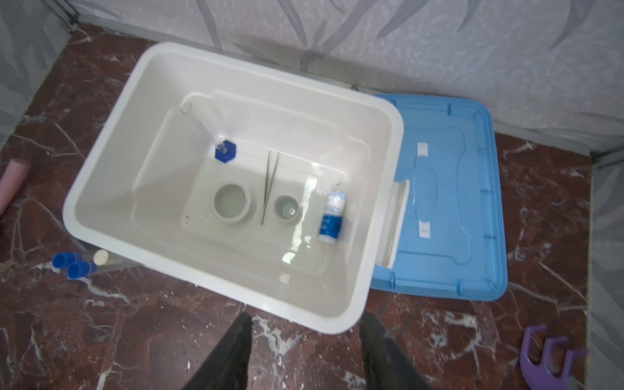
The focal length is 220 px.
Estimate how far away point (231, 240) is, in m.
0.390
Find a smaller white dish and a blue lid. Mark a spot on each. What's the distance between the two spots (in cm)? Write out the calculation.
Smaller white dish: pixel (230, 202), depth ≈ 38.1 cm
Blue lid: pixel (451, 253), depth ≈ 37.0 cm
Gap in the image plane ≈ 38.5 cm
Depth gap = 38.1 - 37.0 = 1.1 cm
Distance = √(gap in the image plane² + depth gap²) = √(38.5² + 1.1²) = 38.5 cm
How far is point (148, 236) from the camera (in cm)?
28.8
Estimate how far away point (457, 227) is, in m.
0.379
